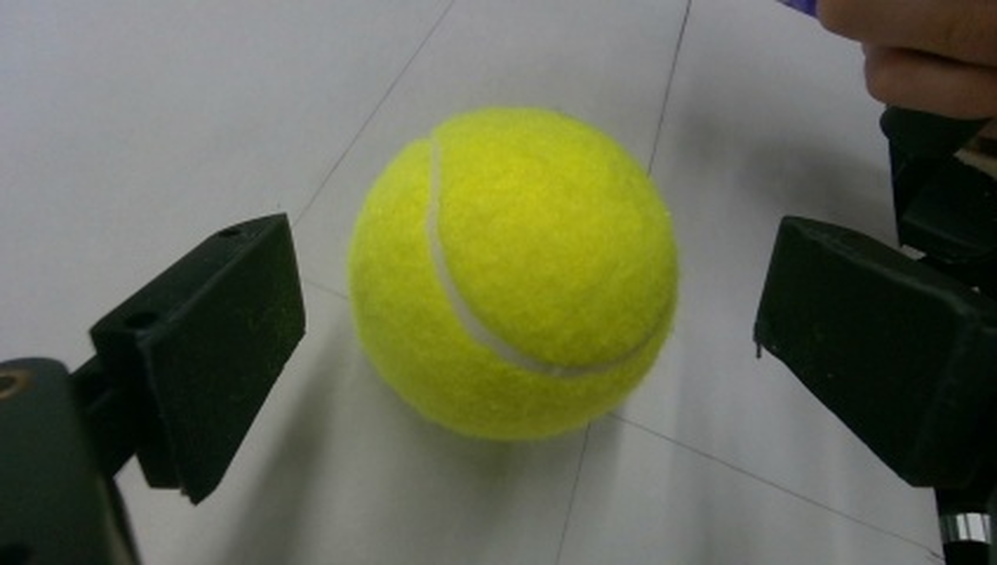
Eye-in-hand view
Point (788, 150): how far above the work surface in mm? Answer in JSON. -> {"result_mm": 0}
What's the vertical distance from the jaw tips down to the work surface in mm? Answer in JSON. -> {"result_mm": 35}
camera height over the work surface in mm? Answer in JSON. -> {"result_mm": 123}
